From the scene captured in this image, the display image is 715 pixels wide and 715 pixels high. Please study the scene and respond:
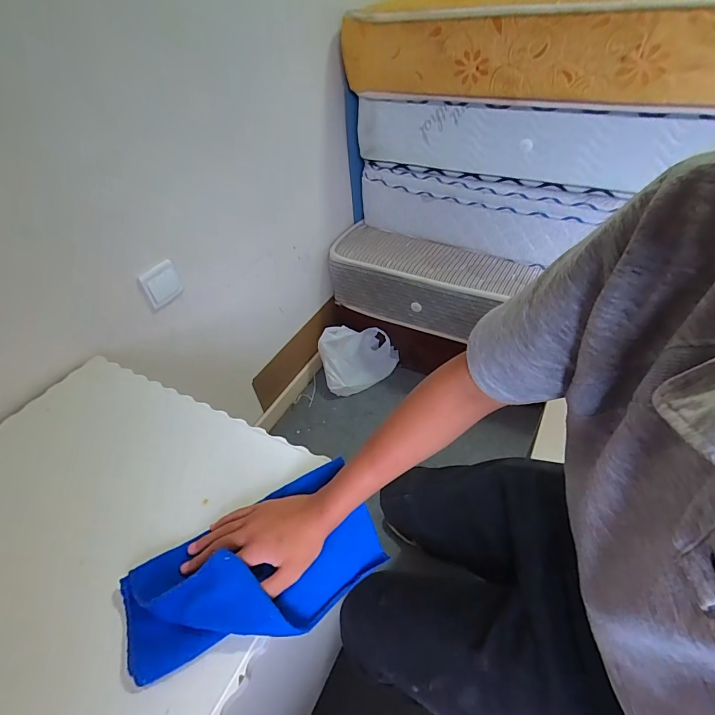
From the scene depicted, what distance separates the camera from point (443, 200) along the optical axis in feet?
4.061

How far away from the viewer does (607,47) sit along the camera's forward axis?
2.778 ft

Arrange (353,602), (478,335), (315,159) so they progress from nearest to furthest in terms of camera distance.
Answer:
(478,335)
(353,602)
(315,159)

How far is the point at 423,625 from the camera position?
1.552 feet

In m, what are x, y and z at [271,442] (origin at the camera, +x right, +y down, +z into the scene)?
(-0.131, 0.130, 0.595)

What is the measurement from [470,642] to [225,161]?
1171 mm

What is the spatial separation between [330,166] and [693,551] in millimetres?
1270

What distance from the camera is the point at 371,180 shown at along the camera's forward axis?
4.510 ft

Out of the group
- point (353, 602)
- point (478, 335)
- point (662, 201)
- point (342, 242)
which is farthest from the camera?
point (342, 242)

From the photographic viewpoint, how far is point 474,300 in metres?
1.175

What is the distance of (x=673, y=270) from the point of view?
217 millimetres

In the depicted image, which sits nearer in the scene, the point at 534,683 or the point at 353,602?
the point at 534,683

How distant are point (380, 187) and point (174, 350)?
86.5cm

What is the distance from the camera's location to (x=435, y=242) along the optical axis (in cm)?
138.1

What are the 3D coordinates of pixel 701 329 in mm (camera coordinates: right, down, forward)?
(176, -14, 201)

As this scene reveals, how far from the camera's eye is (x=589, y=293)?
0.265 meters

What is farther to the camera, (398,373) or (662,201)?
(398,373)

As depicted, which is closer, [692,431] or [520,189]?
[692,431]

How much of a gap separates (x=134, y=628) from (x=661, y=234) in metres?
0.580

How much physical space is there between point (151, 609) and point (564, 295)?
1.669 ft

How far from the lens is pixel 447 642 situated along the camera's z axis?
1.472 feet

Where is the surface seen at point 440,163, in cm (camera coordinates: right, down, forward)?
(26.1, -60.9, 122.6)

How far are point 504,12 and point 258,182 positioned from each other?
74.7 centimetres
